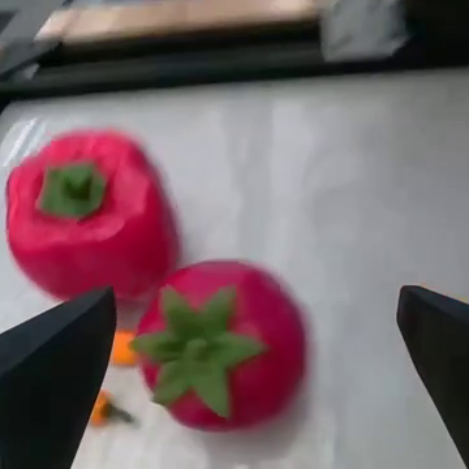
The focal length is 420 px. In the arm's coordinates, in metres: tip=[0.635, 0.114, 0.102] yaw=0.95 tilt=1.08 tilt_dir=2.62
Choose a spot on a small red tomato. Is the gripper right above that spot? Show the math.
Small red tomato: at (220, 341)
Spot straight below the gripper: (274, 382)
Offset right in the image ≈ -0.016 m
Offset up in the image ≈ 0.007 m
Image right, in the arm's axes = (cos(yaw), sin(yaw)) = (cos(0.95), sin(0.95)) = (0.582, 0.813)
Image up, in the arm's axes = (-sin(yaw), cos(yaw)) = (-0.813, 0.582)
Move = offset right × image right + offset up × image up = -0.016 × (0.582, 0.813) + 0.007 × (-0.813, 0.582) = (-0.015, -0.009) m
New position = tip + move = (0.635, 0.114) + (-0.015, -0.009) = (0.620, 0.105) m
Length of the move = √((-0.015)² + (-0.009)²) = 0.017 m
Lined up (within 0.02 m)? 0.017 < 0.02, so yes
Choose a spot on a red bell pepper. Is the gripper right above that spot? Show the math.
Red bell pepper: at (89, 214)
Spot straight below the gripper: (274, 382)
Offset right in the image ≈ -0.067 m
Offset up in the image ≈ 0.061 m
Image right, in the arm's axes = (cos(yaw), sin(yaw)) = (cos(0.95), sin(0.95)) = (0.582, 0.813)
Image up, in the arm's axes = (-sin(yaw), cos(yaw)) = (-0.813, 0.582)
Move = offset right × image right + offset up × image up = -0.067 × (0.582, 0.813) + 0.061 × (-0.813, 0.582) = (-0.089, -0.019) m
New position = tip + move = (0.635, 0.114) + (-0.089, -0.019) = (0.546, 0.095) m
Length of the move = √((-0.089)² + (-0.019)²) = 0.091 m
Lined up (within 0.02 m)? 0.091 ≥ 0.02, so no
